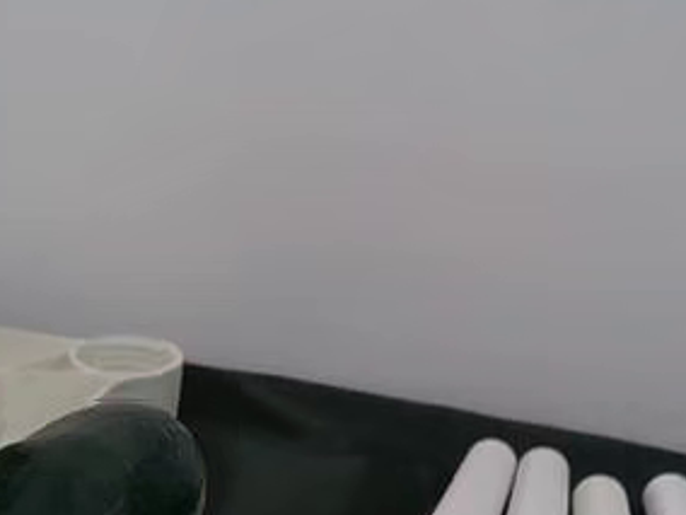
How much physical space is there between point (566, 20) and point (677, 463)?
245mm

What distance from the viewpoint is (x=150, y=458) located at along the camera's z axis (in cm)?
8.8

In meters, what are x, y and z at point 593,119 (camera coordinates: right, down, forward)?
(0.133, -0.073, 0.524)

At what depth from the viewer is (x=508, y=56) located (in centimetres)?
52.7

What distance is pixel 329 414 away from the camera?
540mm

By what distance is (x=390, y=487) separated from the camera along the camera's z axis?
1.484 feet

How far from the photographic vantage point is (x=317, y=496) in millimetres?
438

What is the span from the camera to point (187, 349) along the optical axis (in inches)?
23.38

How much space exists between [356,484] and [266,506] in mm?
48

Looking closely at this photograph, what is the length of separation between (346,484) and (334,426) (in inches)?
2.73

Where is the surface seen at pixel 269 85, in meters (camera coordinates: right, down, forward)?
(-0.041, -0.094, 0.557)

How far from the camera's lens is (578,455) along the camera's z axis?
51.2 centimetres

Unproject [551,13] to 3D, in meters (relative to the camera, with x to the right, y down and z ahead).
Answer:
(0.109, -0.127, 0.518)

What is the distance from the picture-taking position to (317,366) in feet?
1.895

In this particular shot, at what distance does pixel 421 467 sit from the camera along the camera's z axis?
0.477 meters
